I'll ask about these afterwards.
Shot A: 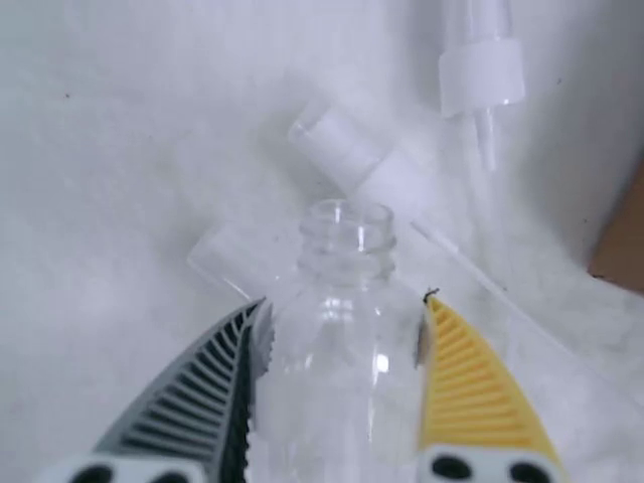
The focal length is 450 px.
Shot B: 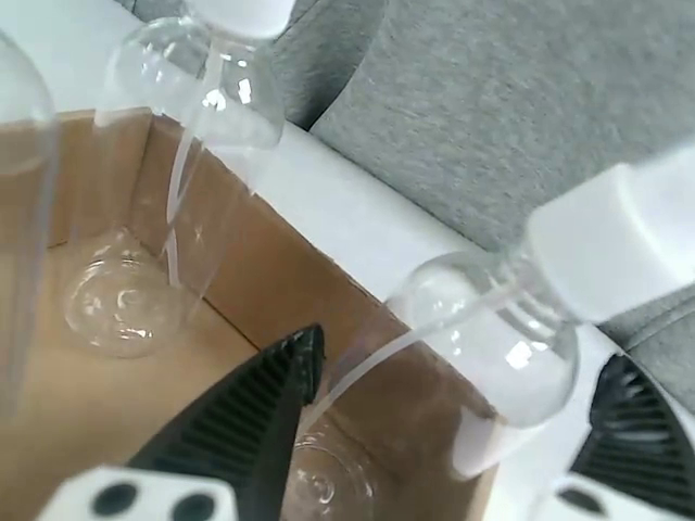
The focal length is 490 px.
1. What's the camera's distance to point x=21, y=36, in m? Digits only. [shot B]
0.244
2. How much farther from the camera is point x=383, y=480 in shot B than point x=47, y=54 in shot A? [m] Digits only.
0.031
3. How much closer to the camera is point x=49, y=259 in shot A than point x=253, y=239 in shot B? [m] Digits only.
0.030
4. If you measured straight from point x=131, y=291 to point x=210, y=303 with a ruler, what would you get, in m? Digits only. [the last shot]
0.030
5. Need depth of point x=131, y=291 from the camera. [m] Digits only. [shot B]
0.173
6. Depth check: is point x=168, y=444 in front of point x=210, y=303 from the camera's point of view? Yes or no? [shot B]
yes
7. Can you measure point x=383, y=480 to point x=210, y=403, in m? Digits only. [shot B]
0.093
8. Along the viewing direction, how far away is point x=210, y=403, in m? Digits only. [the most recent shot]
0.095
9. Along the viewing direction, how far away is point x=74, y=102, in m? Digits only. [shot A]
0.136
